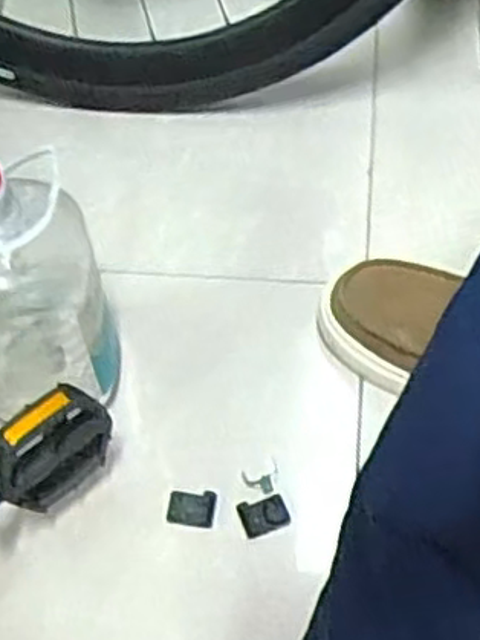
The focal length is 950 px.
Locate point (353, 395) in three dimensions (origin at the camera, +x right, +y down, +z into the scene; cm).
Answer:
(9.2, 6.1, 76.9)

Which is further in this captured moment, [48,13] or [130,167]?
[48,13]

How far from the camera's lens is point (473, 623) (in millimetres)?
394

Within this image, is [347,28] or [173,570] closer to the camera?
[173,570]

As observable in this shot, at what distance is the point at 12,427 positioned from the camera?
2.060 feet

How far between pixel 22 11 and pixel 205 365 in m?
0.48

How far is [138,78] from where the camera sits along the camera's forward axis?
2.980 feet

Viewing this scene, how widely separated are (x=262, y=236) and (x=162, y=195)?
98 millimetres

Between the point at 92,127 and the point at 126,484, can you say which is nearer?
the point at 126,484

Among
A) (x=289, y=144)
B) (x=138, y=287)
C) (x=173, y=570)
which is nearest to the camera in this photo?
(x=173, y=570)

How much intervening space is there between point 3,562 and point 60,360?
181mm

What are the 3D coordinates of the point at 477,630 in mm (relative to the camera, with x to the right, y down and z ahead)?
(102, 133, 397)

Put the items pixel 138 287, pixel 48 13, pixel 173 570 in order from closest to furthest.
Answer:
pixel 173 570, pixel 138 287, pixel 48 13

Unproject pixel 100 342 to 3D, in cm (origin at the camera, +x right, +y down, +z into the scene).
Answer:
(-10.2, 1.7, 69.7)

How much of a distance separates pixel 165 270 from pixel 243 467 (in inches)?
7.80

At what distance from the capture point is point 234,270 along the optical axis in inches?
32.96

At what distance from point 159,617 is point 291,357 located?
0.789 feet

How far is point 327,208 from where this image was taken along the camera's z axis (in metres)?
0.88

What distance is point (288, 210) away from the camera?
874 mm

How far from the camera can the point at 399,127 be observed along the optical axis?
92.5 centimetres

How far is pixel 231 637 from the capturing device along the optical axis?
669mm

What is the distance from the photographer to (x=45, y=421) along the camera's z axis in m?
0.63

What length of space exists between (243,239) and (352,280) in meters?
0.13
